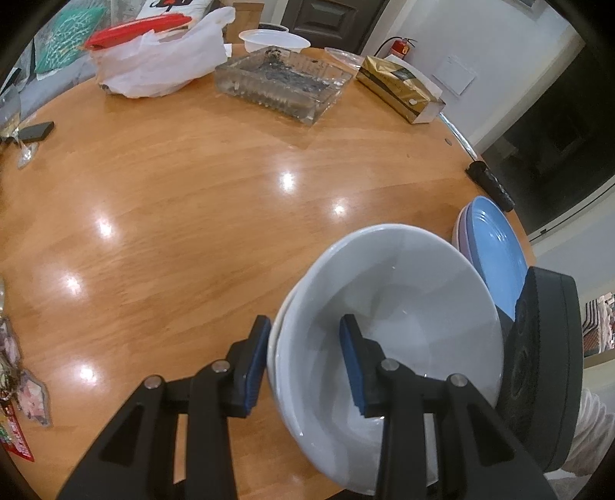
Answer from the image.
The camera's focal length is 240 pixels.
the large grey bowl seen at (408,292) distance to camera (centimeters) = 15
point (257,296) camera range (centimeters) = 17
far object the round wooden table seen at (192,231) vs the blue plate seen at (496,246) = blue plate
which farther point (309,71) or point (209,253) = point (309,71)
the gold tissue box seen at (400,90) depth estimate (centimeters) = 31
